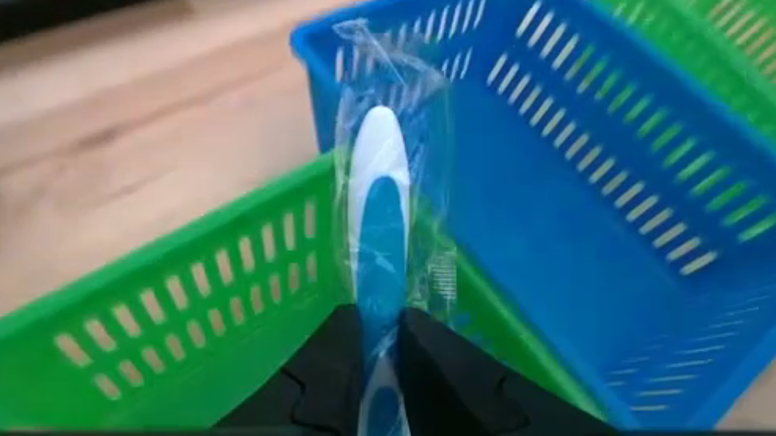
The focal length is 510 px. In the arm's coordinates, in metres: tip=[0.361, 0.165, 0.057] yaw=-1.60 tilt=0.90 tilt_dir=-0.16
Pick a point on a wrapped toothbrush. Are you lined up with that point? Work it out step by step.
Wrapped toothbrush: at (376, 227)
Where the gripper would land if lowered vertically: (337, 404)
Error right in the image: about -0.004 m
Error up in the image: about 0.019 m
Image right, in the arm's axes = (cos(yaw), sin(yaw)) = (cos(-1.60), sin(-1.60)) = (-0.029, -1.000)
Image up, in the arm's axes = (-sin(yaw), cos(yaw)) = (1.000, -0.029)
Move = error right * image right + error up * image up = -0.004 * (-0.029, -1.000) + 0.019 * (1.000, -0.029) = (0.019, 0.003) m
Goal = tip + move = (0.361, 0.165) + (0.019, 0.003) = (0.380, 0.168) m
Distance to move = sqrt(0.019^2 + 0.003^2) = 0.019 m
Lined up (within 0.02 m)? 0.019 < 0.02, so yes
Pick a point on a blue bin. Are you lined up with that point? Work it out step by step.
Blue bin: at (646, 273)
Where the gripper would land if lowered vertically: (337, 404)
Error right in the image: about 0.121 m
Error up in the image: about 0.052 m
Image right, in the arm's axes = (cos(yaw), sin(yaw)) = (cos(-1.60), sin(-1.60)) = (-0.029, -1.000)
Image up, in the arm's axes = (-sin(yaw), cos(yaw)) = (1.000, -0.029)
Move = error right * image right + error up * image up = 0.121 * (-0.029, -1.000) + 0.052 * (1.000, -0.029) = (0.048, -0.123) m
Goal = tip + move = (0.361, 0.165) + (0.048, -0.123) = (0.409, 0.042) m
Distance to move = sqrt(0.048^2 + (-0.123)^2) = 0.132 m
Lined up (within 0.02 m)? 0.132 >= 0.02, so no
